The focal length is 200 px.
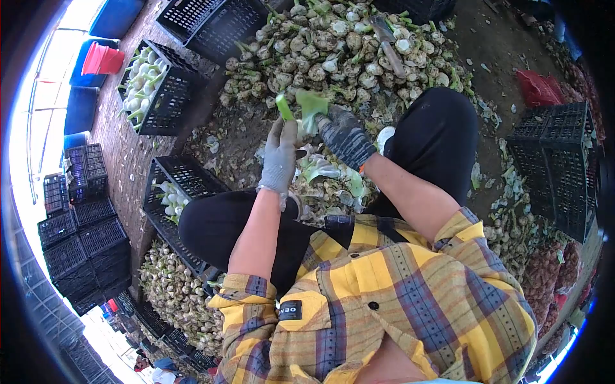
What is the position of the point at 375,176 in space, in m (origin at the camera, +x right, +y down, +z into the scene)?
(0.100, -0.021, 0.285)

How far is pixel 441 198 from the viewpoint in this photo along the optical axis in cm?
25.7

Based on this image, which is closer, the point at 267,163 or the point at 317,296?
the point at 317,296

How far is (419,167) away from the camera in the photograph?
0.941 ft

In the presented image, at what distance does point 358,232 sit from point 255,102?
0.646m

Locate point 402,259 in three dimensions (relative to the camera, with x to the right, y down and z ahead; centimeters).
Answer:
(11.6, 8.6, 21.5)

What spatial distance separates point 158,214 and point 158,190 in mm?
117

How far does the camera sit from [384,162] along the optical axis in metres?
0.280

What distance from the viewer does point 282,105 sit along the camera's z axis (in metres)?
0.314

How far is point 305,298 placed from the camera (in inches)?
8.64

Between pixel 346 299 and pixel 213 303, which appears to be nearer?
pixel 346 299

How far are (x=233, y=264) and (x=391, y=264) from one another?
0.242 m

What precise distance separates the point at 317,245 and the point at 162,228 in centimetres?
76.2

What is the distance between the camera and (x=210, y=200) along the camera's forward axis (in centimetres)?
31.9

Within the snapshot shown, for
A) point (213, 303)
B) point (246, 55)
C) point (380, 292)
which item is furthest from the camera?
point (246, 55)

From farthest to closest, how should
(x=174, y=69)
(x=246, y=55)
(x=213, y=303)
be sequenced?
(x=246, y=55)
(x=174, y=69)
(x=213, y=303)

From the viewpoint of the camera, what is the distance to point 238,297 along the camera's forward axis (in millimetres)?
252

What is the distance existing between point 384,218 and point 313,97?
0.853ft

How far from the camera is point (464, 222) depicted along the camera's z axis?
224 millimetres

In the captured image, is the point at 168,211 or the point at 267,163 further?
the point at 168,211

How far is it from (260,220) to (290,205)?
28.3cm

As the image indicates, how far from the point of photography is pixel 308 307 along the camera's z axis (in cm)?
20.7

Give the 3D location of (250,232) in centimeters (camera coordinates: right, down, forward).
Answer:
(-9.3, 6.7, 29.9)
